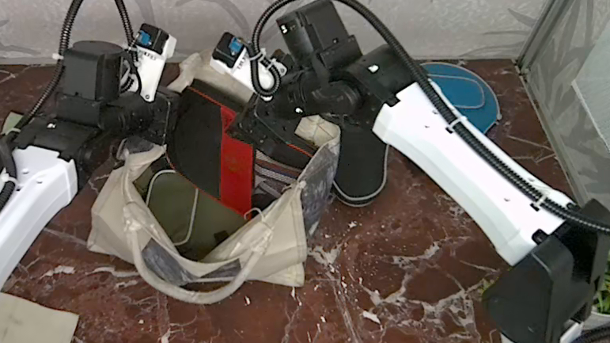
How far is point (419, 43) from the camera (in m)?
1.255
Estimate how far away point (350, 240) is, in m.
0.973
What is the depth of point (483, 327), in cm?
88.6
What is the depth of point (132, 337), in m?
0.873
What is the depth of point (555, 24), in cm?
115.9
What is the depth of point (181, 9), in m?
1.176
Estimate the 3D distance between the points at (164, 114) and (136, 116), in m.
0.037
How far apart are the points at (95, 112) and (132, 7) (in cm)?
56.1
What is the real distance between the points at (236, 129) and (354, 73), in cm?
19.3
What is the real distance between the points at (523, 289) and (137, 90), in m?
0.492
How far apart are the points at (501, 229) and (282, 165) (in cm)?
36.4
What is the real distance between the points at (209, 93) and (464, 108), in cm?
52.6
